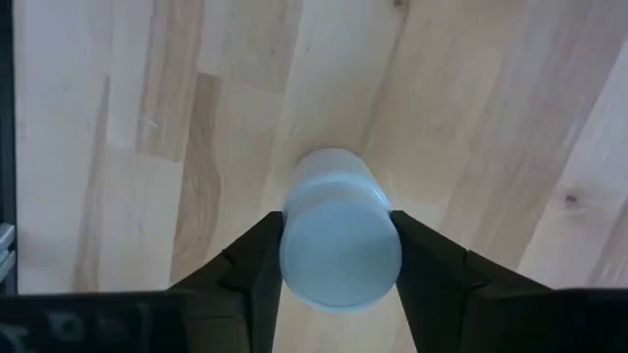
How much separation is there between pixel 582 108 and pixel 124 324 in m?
0.18

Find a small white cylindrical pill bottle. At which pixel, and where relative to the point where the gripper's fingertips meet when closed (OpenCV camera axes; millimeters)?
(339, 235), offset (-3, -2, -22)

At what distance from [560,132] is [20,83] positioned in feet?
0.87

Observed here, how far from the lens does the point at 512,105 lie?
0.14 metres

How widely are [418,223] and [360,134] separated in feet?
0.21

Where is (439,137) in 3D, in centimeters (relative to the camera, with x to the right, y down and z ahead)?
(5.9, -1.7, 14.7)

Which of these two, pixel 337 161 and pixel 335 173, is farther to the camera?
pixel 337 161

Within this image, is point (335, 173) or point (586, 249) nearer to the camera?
point (335, 173)

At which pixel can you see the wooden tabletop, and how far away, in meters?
(118,146), 0.167 meters

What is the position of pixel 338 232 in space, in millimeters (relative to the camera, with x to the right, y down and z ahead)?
(7, 16, 87)

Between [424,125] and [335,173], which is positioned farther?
[424,125]

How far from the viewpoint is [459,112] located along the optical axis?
0.470ft

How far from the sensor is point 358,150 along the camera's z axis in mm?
153

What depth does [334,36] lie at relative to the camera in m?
0.14

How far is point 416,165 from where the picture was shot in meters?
0.15

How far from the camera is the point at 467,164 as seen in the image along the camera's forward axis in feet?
0.49

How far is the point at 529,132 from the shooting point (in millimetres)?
142

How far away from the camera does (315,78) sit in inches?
5.78

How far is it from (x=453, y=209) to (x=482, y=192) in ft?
0.05
